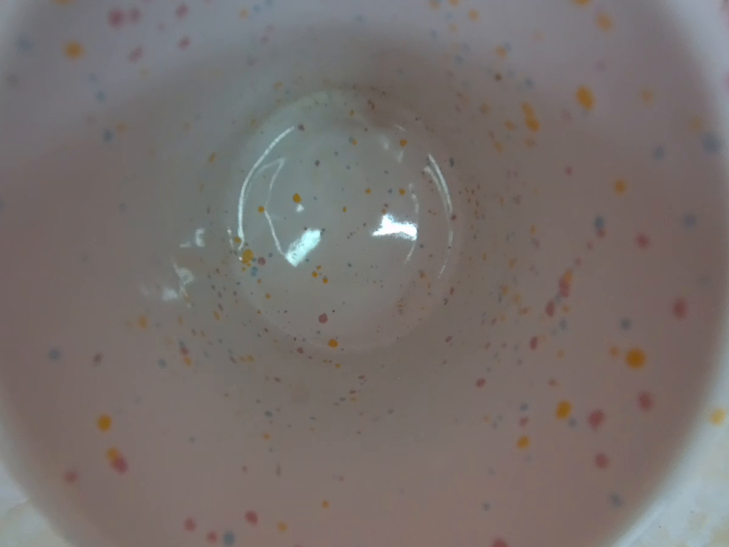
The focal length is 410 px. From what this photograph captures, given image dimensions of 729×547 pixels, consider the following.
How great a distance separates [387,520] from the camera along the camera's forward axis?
71 mm

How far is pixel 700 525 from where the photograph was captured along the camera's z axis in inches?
6.67

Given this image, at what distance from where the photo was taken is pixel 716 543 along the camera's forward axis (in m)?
0.171

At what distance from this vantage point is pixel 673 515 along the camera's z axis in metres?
0.168

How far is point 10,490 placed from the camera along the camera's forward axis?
0.513 feet
